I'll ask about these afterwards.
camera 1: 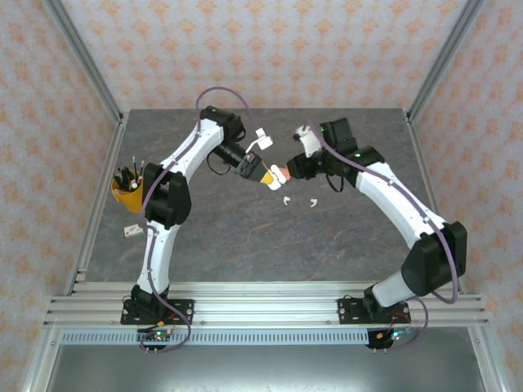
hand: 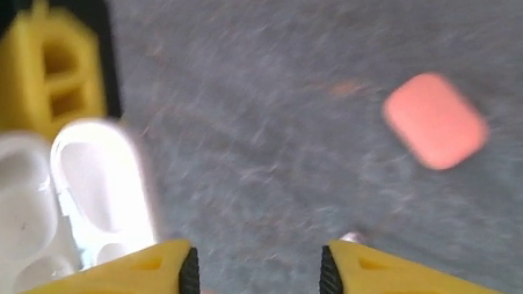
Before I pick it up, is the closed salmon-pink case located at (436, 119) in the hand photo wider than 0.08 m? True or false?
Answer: false
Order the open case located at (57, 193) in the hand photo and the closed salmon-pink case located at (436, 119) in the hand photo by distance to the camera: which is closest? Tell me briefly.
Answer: The nearer one is the open case.
